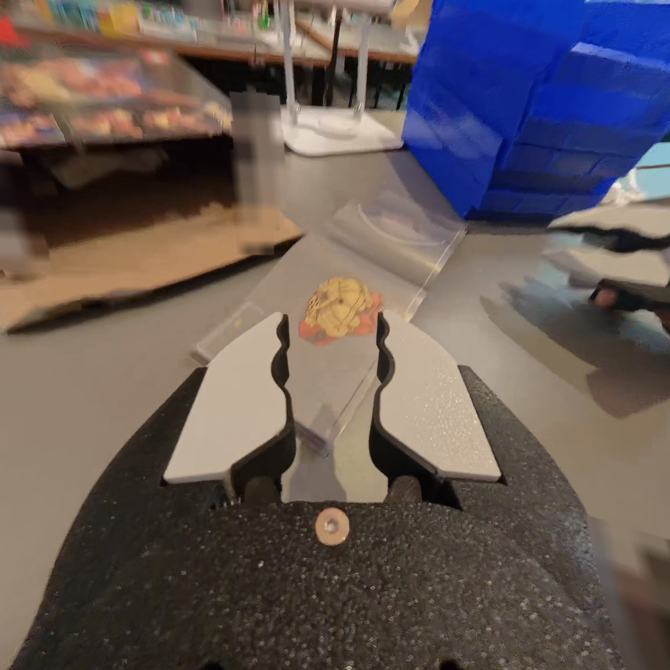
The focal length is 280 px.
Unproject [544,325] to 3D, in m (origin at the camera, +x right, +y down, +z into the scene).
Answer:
(0.221, -0.011, 0.297)

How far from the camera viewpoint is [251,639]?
38 millimetres

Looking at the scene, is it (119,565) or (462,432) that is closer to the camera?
(119,565)

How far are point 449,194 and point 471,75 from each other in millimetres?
133

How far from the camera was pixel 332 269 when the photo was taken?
261 mm

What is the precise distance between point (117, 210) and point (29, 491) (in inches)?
10.47

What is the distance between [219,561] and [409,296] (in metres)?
0.241

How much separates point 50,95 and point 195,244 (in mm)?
177

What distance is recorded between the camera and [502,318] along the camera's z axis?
0.294 m

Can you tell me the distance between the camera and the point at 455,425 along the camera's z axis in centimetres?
7.3

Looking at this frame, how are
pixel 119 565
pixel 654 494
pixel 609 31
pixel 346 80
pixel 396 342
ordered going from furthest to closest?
pixel 346 80, pixel 609 31, pixel 654 494, pixel 396 342, pixel 119 565

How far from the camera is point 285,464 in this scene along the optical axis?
0.076m

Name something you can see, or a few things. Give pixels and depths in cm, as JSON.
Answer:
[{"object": "instruction booklet", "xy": [348, 290], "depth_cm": 25.0}, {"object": "grey tabletop", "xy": [90, 380], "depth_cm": 19.3}]

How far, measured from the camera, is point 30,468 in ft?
0.526

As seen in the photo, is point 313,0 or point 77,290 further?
point 313,0

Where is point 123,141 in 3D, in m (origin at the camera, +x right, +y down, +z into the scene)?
(-0.175, -0.160, 0.232)

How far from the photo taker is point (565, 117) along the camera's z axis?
0.973ft

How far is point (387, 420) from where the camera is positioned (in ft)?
0.243
